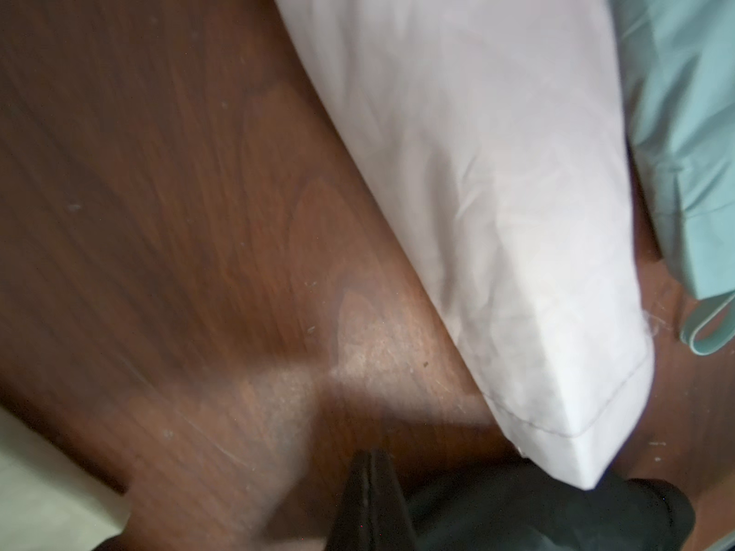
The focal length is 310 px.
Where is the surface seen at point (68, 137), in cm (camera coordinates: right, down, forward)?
(-7.8, -3.4, 8.3)

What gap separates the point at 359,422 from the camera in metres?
0.13

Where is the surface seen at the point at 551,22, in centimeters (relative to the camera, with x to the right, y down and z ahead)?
(3.9, -5.0, 6.5)

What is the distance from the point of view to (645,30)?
0.303 ft

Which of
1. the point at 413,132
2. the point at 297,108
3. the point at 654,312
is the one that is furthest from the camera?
the point at 654,312

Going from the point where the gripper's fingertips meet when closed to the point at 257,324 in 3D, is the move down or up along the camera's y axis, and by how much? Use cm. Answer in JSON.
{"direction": "up", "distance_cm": 3.7}

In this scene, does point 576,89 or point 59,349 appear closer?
point 576,89

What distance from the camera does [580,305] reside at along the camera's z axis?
0.08m

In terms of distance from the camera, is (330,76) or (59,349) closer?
(330,76)

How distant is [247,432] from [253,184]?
0.280ft

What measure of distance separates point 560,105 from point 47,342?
0.497 ft

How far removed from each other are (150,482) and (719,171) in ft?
0.74

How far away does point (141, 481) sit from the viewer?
0.11 metres

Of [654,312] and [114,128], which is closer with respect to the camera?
[114,128]

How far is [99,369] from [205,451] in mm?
45

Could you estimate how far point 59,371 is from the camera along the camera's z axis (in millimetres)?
97

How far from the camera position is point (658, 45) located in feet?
0.30

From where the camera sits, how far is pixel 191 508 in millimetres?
121

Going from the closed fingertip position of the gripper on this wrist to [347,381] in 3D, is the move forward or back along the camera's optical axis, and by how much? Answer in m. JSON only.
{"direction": "forward", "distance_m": 0.028}

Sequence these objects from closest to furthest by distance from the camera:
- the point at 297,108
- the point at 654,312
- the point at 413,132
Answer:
1. the point at 413,132
2. the point at 297,108
3. the point at 654,312

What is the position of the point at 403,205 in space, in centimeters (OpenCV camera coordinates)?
(0.9, -1.6, 7.9)

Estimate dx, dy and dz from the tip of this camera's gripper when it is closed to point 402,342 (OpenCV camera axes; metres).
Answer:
(0.012, -0.028, 0.030)

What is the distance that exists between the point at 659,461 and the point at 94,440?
30.9 centimetres

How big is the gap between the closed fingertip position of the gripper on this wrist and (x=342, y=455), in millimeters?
44

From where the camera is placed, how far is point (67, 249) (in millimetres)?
89

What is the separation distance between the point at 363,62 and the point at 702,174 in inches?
4.89

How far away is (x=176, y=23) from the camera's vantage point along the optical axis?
0.273ft
